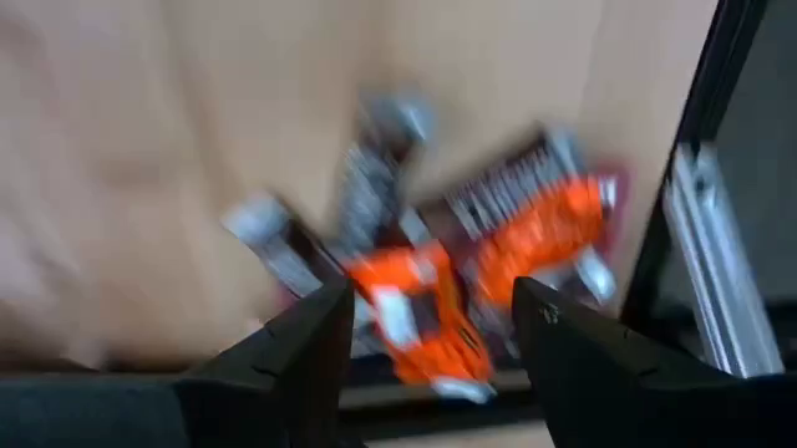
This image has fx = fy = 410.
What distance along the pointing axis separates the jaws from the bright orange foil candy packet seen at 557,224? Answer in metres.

0.07m

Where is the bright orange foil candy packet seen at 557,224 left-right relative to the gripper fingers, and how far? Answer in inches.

right by 2in

